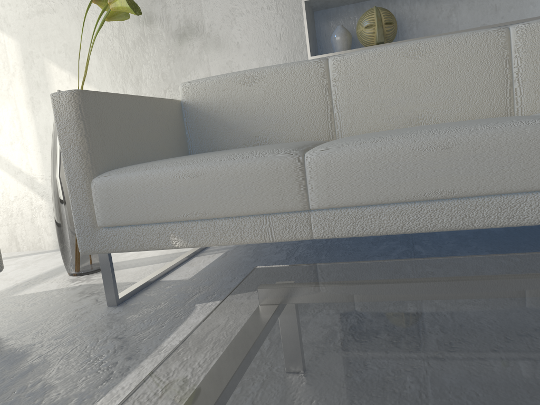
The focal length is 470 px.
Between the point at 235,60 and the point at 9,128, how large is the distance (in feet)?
3.92

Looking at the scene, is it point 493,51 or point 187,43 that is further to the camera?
point 187,43

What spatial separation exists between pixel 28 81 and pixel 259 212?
5.45 feet

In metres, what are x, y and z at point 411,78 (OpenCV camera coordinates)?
(0.46, -0.41, 1.53)

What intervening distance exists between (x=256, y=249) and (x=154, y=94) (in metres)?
0.84

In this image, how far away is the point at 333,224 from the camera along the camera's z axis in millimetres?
1076

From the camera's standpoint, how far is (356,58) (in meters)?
1.57

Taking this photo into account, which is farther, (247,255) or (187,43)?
(187,43)

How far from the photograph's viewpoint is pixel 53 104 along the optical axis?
1.22 metres

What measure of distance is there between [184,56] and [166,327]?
1278 millimetres

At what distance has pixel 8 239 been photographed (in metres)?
2.38

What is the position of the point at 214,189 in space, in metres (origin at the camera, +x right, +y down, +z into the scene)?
(-0.13, -0.03, 1.12)

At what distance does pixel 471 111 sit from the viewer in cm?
150

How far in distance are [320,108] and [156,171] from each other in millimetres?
698

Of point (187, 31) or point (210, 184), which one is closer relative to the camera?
point (210, 184)

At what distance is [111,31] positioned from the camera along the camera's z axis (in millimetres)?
2045

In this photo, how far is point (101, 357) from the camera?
37.9 inches

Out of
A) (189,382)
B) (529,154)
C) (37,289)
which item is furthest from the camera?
(37,289)

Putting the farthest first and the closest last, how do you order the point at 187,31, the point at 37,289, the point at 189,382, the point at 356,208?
the point at 187,31 > the point at 37,289 > the point at 356,208 > the point at 189,382

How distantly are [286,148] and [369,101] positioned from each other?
23.5 inches

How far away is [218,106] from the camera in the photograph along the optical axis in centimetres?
172

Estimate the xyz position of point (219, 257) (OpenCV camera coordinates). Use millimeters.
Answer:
(-185, 200, 1697)

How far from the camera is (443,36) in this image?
1495mm
